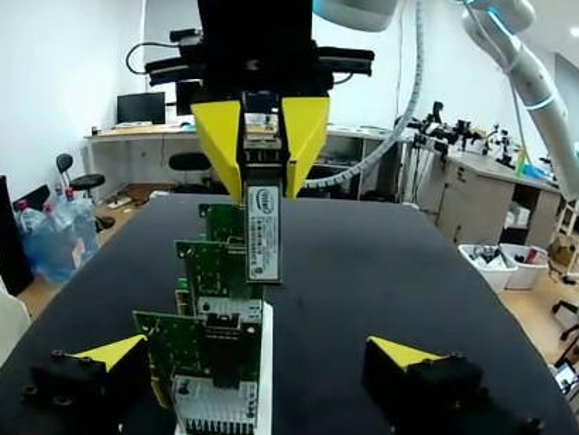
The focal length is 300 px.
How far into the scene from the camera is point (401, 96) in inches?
110.13

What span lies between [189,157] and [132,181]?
156.5 centimetres

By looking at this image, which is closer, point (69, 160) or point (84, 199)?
point (84, 199)

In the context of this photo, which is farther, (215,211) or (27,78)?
(27,78)

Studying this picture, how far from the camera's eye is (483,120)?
2.71 m

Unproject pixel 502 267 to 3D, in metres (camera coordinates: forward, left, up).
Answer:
(1.591, -1.431, -0.305)

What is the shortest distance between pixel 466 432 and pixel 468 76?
3571mm

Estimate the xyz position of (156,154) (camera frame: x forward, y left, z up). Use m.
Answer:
(3.044, 1.478, 0.724)

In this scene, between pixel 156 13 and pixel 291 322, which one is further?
pixel 156 13

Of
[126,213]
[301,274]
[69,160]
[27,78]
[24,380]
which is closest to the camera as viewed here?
[24,380]

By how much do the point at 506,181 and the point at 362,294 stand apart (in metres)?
1.95

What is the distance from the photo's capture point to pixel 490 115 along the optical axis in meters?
2.68

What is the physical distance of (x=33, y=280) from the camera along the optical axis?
4.435 ft

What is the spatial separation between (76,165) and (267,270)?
2.89m

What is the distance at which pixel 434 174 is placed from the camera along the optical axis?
2.18 meters

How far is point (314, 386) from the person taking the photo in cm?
25.4

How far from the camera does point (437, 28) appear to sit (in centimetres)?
242.9

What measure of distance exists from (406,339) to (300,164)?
28.3 cm

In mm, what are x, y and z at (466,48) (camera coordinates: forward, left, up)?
(2461, -2008, 1859)

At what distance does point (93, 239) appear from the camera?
1712 millimetres

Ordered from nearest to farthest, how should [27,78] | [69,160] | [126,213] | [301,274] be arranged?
[301,274] → [27,78] → [69,160] → [126,213]

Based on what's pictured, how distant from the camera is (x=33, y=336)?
23.6 centimetres

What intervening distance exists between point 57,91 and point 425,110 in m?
3.50
